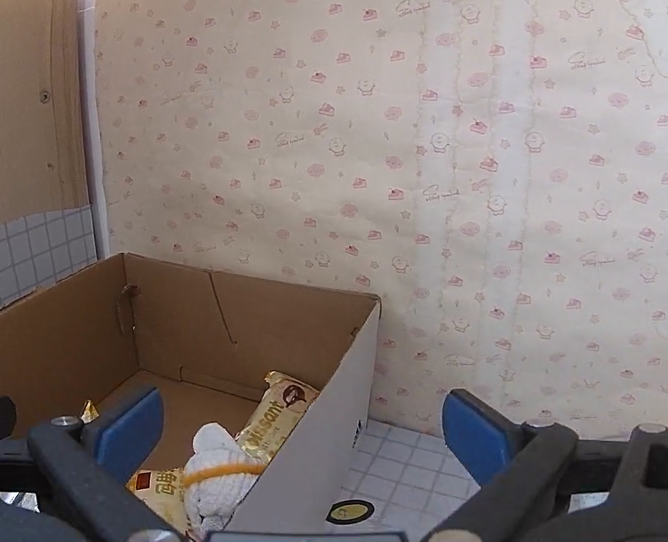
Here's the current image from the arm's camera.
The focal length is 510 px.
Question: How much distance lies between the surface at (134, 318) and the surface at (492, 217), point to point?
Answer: ~31.0 centimetres.

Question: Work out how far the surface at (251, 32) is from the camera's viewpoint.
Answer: ~33.4 centimetres.

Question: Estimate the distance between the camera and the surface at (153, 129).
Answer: ~39.0 centimetres.

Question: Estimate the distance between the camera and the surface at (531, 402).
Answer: ~34.7 centimetres.

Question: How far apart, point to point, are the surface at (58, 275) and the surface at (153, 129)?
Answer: ~16.5 centimetres.

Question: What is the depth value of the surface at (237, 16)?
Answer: ~33.2 centimetres.

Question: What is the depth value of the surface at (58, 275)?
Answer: ~42.4 centimetres.

